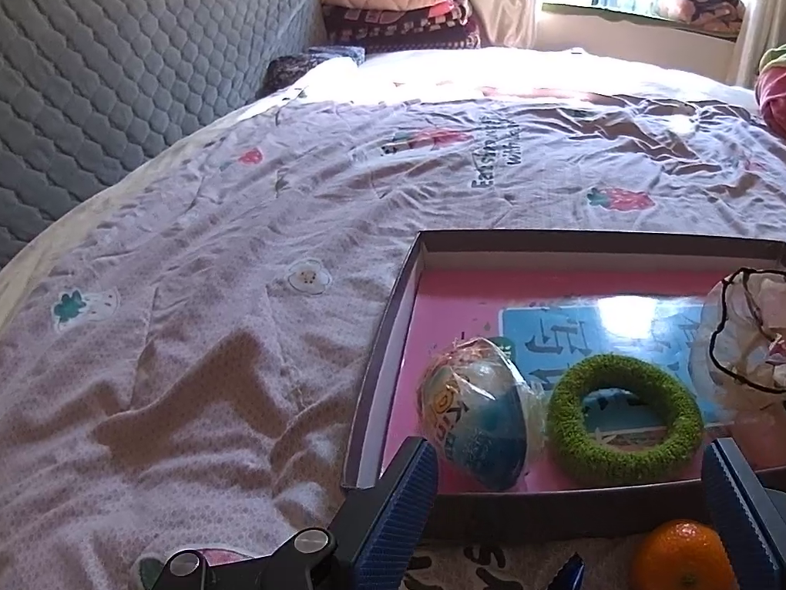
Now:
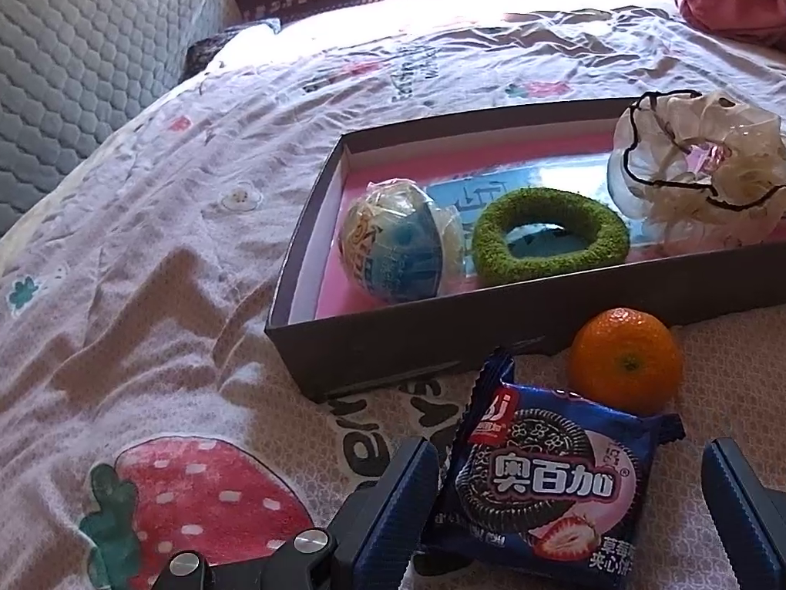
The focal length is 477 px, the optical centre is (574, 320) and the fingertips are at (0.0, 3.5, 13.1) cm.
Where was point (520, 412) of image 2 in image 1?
out of view
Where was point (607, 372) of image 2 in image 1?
[666, 585]
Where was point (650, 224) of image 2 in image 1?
[724, 409]
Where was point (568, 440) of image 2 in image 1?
out of view
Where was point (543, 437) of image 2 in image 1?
out of view
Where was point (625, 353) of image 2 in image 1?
[685, 572]
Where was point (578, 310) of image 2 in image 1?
[646, 511]
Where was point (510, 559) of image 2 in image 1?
out of view
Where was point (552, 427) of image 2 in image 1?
out of view
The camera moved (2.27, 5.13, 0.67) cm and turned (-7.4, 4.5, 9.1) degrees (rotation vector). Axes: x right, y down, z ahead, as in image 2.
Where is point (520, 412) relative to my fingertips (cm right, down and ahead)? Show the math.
In image 1: out of view, so can't triangulate
Depth ≈ 13.4 cm
Right of the camera = (x - centre x) × depth / focal length = (520 - 574) × 13.4 / 477 = -1.5 cm
Down from the camera = (y - centre y) × depth / focal length = (412 - 320) × 13.4 / 477 = 2.6 cm
Offset = (right, down, depth) - fingertips = (-1.5, 2.6, 13.4) - (0.0, 3.5, 13.1) = (-1.5, -0.9, 0.3) cm
Between the fingers? maybe
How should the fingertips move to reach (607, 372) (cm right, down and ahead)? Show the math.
In image 1: (666, 585)
Lens distortion: too large to triangulate
Depth ≈ 15.4 cm
Right of the camera = (x - centre x) × depth / focal length = (607 - 574) × 15.4 / 477 = 1.1 cm
Down from the camera = (y - centre y) × depth / focal length = (372 - 320) × 15.4 / 477 = 1.7 cm
Offset = (right, down, depth) - fingertips = (1.1, 1.7, 15.4) - (0.0, 3.5, 13.1) = (1.1, -1.8, 2.3) cm
Between the fingers? no
